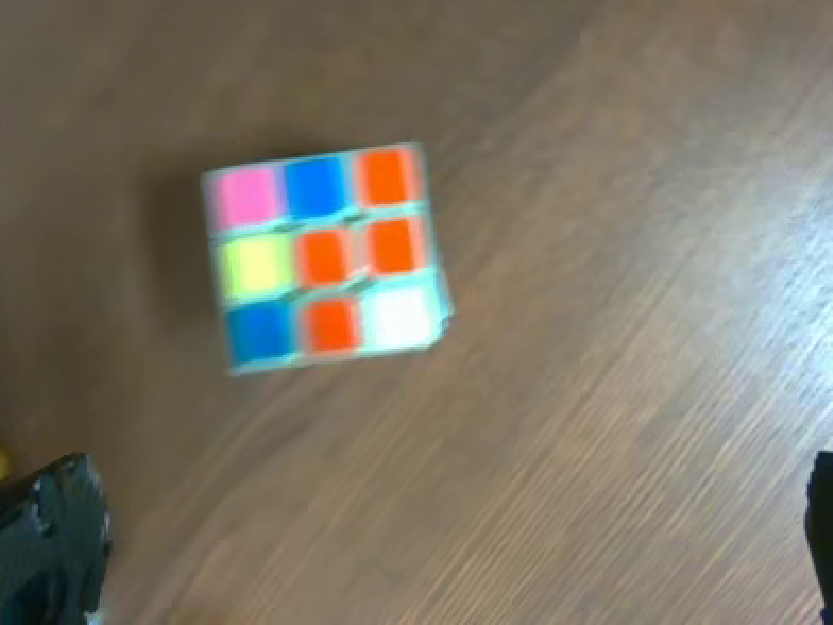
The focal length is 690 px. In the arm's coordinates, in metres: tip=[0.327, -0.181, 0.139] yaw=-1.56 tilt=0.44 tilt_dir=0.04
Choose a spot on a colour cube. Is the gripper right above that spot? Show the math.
Colour cube: pixel (332, 294)
Where the gripper would land: (445, 345)
Error right in the picture ≈ -0.030 m
Error up in the picture ≈ 0.021 m
Picture right, in the arm's axes = (cos(yaw), sin(yaw)) = (cos(-1.56), sin(-1.56)) = (0.011, -1.000)
Picture up, in the arm's axes = (-sin(yaw), cos(yaw)) = (1.000, 0.011)
Move = error right * picture right + error up * picture up = -0.030 * (0.011, -1.000) + 0.021 * (1.000, 0.011) = (0.021, 0.030) m
Goal = tip + move = (0.327, -0.181) + (0.021, 0.030) = (0.348, -0.151) m
Distance to move = sqrt(0.021^2 + 0.030^2) = 0.037 m
Lined up (within 0.02 m)? 0.037 >= 0.02, so no
